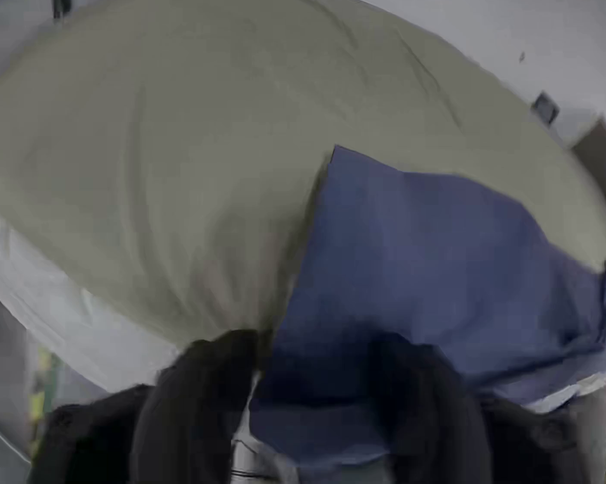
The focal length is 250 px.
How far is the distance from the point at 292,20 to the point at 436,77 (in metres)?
0.221

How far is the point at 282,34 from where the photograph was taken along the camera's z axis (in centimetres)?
22.3

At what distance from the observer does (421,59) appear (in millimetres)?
285

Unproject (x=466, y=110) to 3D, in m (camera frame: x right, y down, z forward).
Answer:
(0.209, -0.169, 0.237)

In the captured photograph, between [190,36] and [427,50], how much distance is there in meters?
0.415

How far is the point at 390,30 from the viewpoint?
0.334 meters

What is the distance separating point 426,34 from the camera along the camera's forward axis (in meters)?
0.427

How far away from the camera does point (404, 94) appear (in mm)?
214

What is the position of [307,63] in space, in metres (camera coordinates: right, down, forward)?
(0.003, -0.180, 0.204)

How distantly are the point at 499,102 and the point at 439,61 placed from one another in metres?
0.146

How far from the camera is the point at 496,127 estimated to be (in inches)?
9.67

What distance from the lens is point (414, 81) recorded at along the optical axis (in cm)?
23.4

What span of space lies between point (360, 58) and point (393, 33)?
224 millimetres

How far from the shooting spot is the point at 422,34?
40.7 centimetres

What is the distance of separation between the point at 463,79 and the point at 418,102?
23.2 cm

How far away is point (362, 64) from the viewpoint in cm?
22.3

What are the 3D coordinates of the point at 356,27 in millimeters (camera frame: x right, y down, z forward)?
(83, -349, 290)
